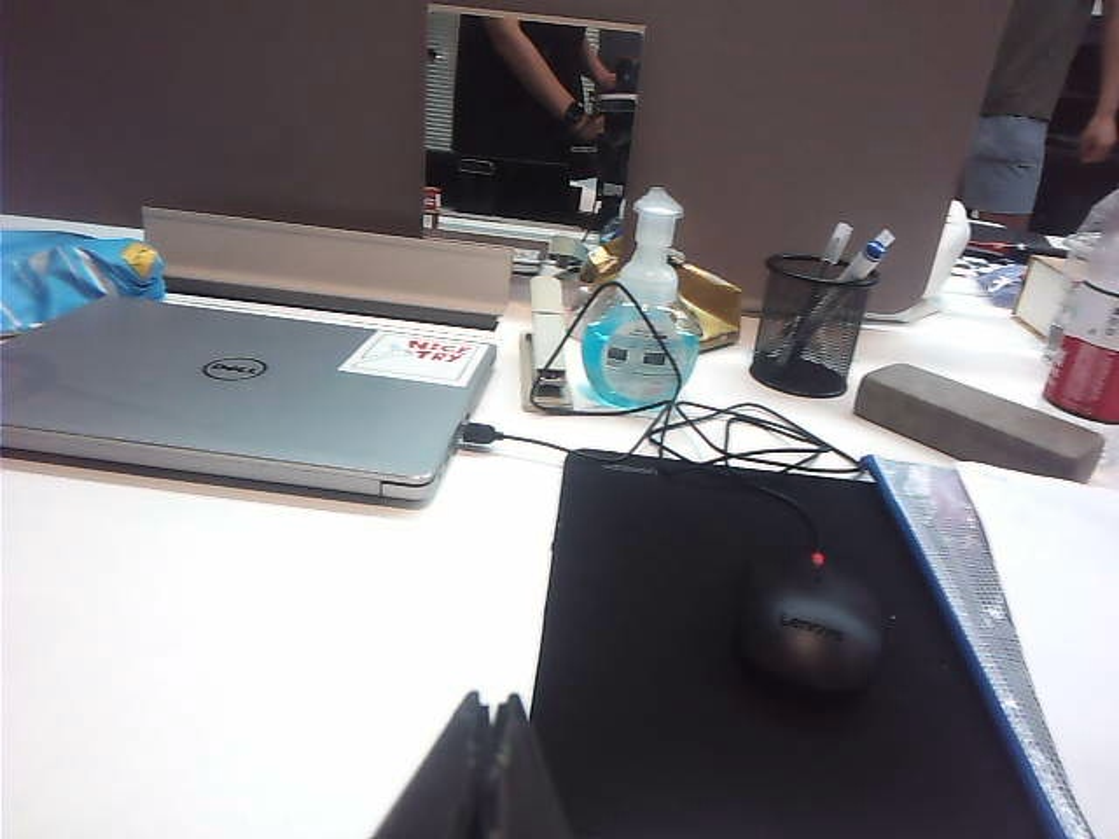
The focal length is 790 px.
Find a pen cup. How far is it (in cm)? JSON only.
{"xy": [813, 325], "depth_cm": 65.8}
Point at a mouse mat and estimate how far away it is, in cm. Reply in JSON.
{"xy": [752, 684], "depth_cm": 34.5}
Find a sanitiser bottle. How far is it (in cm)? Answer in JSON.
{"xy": [642, 343], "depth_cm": 58.0}
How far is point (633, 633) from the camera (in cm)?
36.8
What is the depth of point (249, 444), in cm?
45.4
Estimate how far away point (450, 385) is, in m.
0.557
